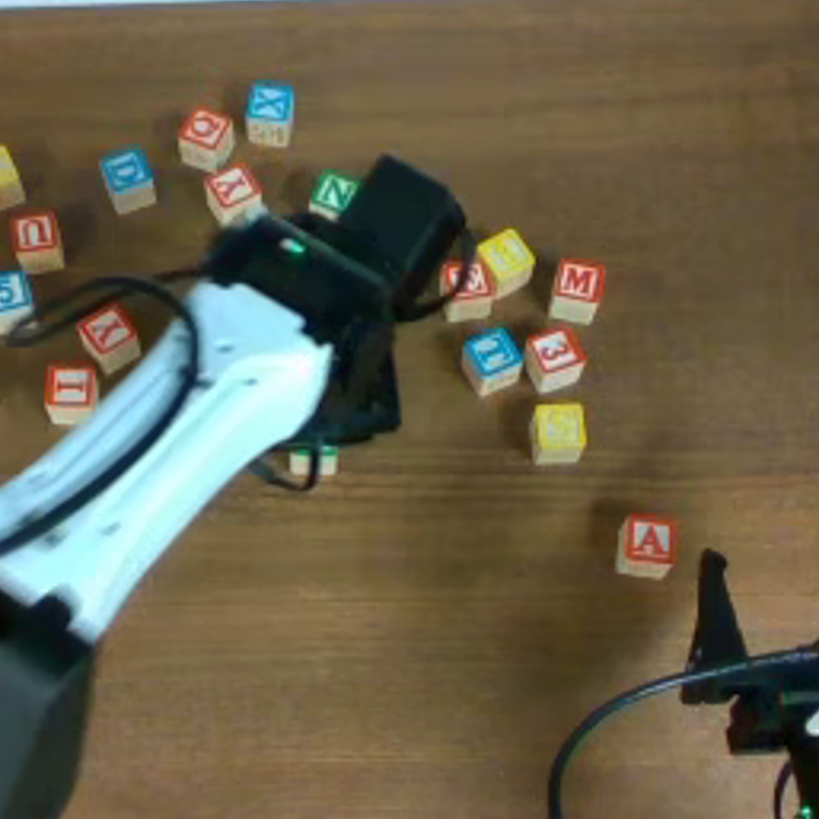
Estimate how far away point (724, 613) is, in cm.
73.1
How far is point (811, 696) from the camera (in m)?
0.70
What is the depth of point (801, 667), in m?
0.71
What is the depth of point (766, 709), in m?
0.70
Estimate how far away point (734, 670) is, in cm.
70.7
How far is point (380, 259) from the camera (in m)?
0.69
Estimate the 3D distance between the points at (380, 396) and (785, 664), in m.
0.26
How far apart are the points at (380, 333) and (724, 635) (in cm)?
24.0
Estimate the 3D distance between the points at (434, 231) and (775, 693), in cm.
27.8
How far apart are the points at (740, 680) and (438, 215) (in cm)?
27.3
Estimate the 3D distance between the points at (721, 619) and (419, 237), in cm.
24.4
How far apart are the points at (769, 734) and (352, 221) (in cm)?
33.0
